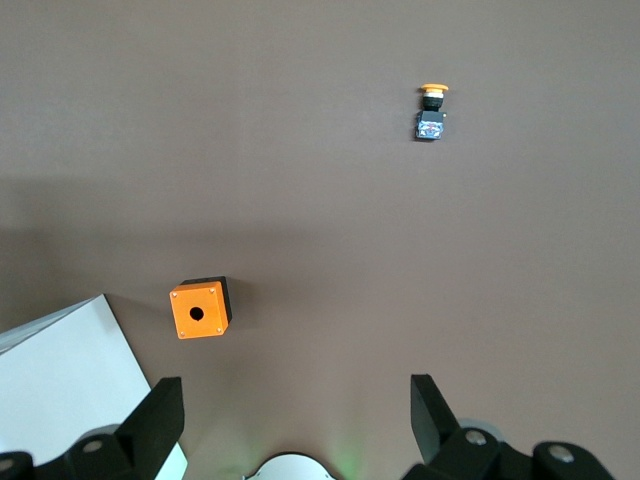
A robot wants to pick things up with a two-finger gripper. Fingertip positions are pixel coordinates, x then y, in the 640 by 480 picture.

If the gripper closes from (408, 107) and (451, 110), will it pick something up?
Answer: Yes

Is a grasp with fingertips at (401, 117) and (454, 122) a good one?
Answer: Yes

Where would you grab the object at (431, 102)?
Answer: [[411, 111], [447, 115]]

